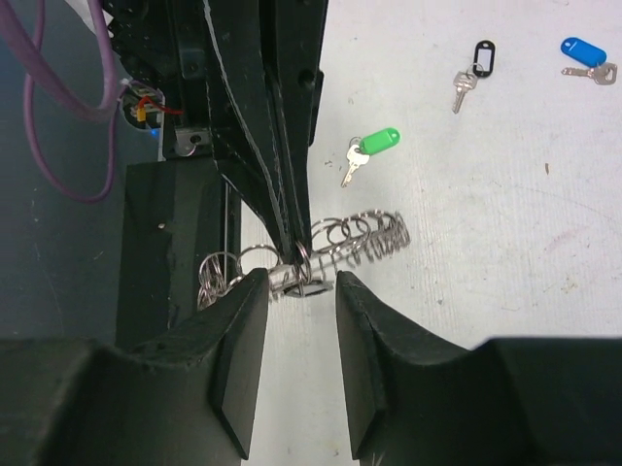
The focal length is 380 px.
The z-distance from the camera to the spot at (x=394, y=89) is 46 cm.
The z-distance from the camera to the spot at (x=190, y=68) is 18 cm.
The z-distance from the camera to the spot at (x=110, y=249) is 49 cm.
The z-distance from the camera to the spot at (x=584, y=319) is 38 cm.
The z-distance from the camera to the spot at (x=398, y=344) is 8 cm.
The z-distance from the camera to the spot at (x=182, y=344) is 8 cm.
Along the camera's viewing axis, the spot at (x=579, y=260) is 39 cm out.
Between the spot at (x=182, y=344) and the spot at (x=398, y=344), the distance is 4 cm.
